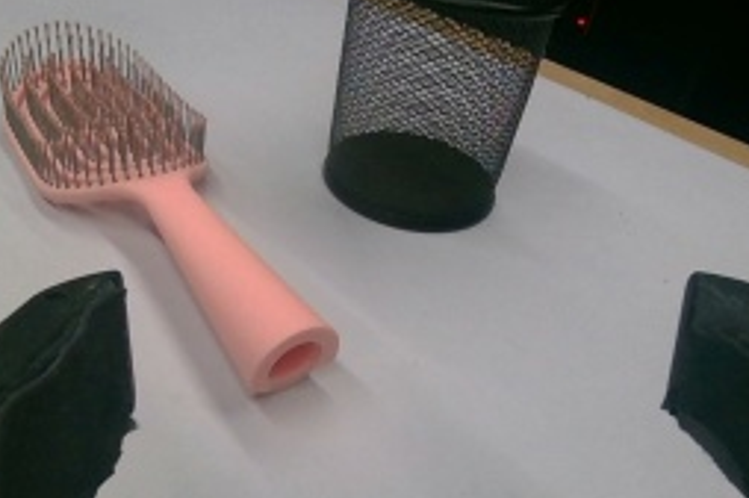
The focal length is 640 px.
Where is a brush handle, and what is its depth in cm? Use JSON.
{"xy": [278, 340], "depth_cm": 17.7}
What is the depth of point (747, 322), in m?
0.079
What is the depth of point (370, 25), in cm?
24.5
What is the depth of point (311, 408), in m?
0.196
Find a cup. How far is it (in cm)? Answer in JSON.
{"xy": [452, 16], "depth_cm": 22.5}
